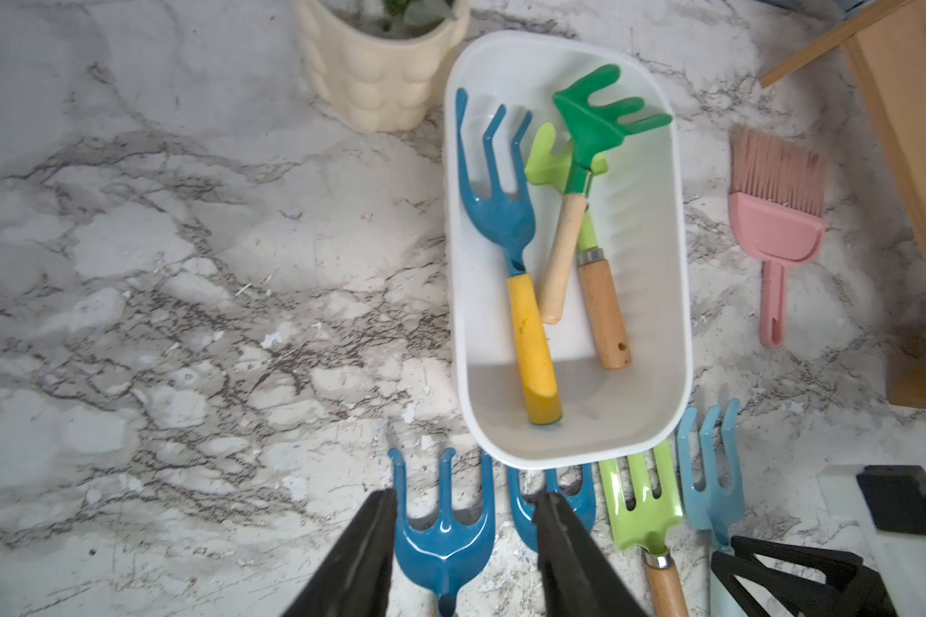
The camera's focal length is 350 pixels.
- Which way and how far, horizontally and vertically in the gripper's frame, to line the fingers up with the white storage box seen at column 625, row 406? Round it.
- 12 cm to the right, 9 cm down
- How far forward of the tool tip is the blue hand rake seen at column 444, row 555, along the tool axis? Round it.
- 8 cm
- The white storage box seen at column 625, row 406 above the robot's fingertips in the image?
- yes
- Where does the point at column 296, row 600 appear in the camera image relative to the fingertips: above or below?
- below
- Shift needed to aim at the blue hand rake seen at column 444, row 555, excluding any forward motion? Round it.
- 1 cm to the left, 16 cm down
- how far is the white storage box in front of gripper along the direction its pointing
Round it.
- 14 cm
